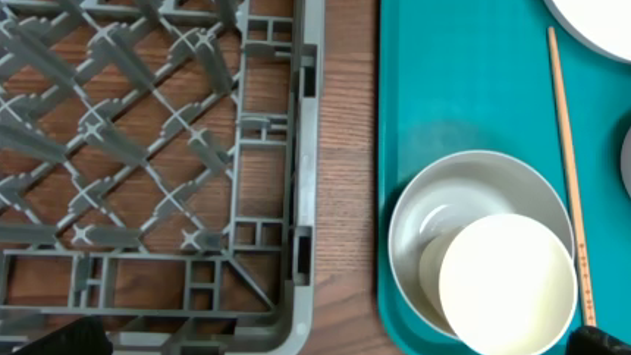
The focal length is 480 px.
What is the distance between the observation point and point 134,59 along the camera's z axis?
0.933ft

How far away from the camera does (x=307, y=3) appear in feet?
0.82

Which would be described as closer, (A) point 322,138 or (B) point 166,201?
(B) point 166,201

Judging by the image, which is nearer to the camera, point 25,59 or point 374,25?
point 25,59

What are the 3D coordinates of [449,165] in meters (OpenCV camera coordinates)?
(0.087, -0.008, 0.305)

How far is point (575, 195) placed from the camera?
1.126 feet

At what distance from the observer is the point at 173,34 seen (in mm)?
339

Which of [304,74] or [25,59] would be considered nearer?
[304,74]

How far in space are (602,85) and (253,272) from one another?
301 millimetres

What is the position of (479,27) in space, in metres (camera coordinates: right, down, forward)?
(0.127, -0.116, 0.362)

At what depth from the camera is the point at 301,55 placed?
0.813 feet

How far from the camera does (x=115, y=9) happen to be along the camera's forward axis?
0.33m

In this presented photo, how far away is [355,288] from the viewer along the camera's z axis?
332 mm

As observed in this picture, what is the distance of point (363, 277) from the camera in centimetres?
33.3

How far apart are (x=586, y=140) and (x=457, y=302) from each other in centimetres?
19.6

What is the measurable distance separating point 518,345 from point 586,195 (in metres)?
0.16

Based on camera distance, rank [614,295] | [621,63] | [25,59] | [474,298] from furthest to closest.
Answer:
[621,63] > [614,295] > [25,59] > [474,298]

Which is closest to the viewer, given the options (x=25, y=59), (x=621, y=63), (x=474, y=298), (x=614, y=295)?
(x=474, y=298)

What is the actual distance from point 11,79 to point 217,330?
0.22 metres

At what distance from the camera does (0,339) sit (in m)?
0.24

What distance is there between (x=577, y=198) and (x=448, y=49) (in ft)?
0.48

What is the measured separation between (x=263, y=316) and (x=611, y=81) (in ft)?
1.04

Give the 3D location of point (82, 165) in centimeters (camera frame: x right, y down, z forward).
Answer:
(-15.8, -0.8, 33.1)
